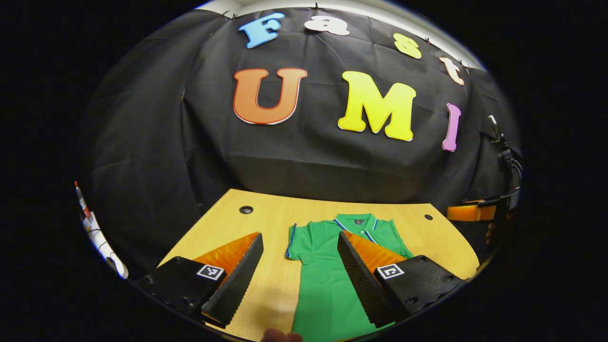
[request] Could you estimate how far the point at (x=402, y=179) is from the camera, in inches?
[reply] Around 23.1 in.
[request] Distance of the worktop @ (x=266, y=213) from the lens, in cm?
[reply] Around 50.6 cm.
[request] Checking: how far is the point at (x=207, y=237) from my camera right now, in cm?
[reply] Around 33.7 cm.
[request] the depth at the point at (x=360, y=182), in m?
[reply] Around 0.604 m.
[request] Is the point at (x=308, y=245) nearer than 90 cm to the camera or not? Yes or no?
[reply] Yes.
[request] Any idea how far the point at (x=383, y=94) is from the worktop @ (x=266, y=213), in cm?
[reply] Around 69.0 cm.
